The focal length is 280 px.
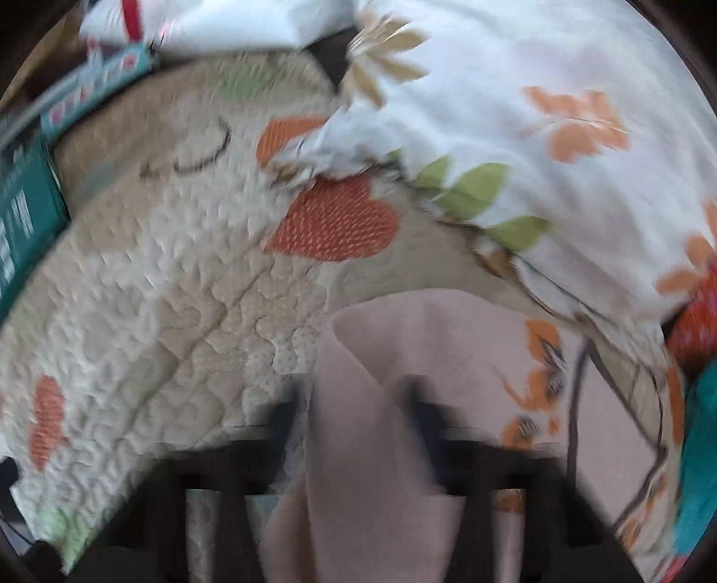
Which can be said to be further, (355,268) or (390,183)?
(390,183)

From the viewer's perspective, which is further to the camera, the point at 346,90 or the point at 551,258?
the point at 346,90

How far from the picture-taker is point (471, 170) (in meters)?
0.166

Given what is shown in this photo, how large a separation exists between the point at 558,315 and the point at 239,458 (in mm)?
216

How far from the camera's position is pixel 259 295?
16.6 centimetres

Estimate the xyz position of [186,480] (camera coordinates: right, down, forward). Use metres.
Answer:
(-0.046, 0.047, 0.055)

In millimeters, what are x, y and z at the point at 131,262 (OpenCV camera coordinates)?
(-176, -37, 164)

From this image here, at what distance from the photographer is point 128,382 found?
12.8cm

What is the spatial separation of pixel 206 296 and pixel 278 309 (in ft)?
0.163

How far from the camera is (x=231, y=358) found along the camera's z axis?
14.9cm

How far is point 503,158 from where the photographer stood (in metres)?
0.148

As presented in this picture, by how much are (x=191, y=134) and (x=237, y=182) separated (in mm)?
141

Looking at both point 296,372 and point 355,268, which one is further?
point 355,268

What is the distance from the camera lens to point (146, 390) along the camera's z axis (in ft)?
0.429

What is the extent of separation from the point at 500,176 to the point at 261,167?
19.4cm

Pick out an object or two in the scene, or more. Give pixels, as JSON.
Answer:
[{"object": "pink garment", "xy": [381, 470]}]

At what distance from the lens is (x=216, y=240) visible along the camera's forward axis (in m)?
0.178

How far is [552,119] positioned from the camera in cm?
11.1
